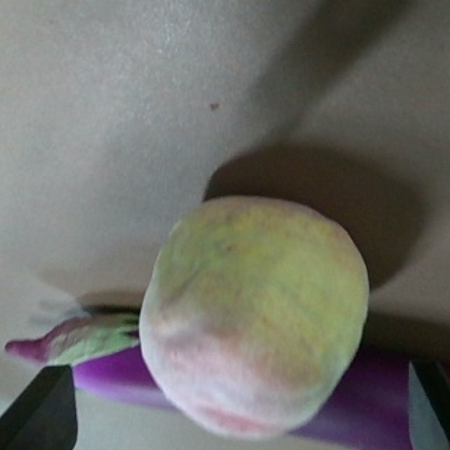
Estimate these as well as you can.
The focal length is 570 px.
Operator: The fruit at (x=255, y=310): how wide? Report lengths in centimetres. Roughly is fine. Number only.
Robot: 7
